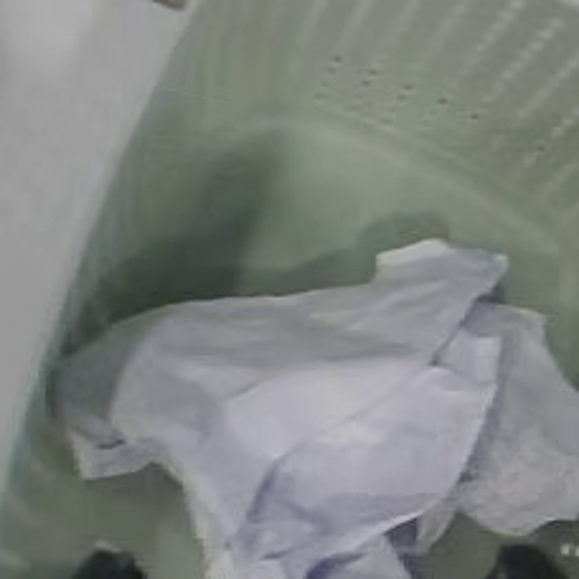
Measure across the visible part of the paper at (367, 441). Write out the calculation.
Physical size ≈ 11.5 cm
Edge pixels: (136, 315), (533, 532)
Size in the image = √((533 − 136)² + (532 − 315)²) = 452 px
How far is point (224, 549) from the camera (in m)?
0.25
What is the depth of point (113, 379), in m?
0.27
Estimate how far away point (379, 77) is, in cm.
32.9
